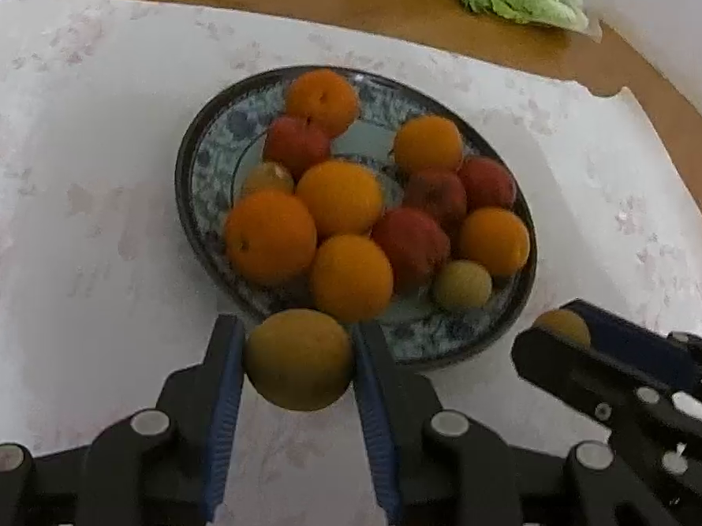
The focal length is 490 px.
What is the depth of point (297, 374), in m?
0.106
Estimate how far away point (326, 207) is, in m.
0.191
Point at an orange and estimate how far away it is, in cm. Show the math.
Position in the image: (271, 235)
Opposite edges: (252, 193), (287, 281)
Apparent span = sqrt((287 - 252)^2 + (281 - 193)^2) = 95 px
True span: about 3.4 cm
Depth = focal length * true span / apparent span = 490 * 3.4 / 95 = 17.5 cm
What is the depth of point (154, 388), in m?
0.160
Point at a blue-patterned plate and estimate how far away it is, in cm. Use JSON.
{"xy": [223, 143], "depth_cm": 22.8}
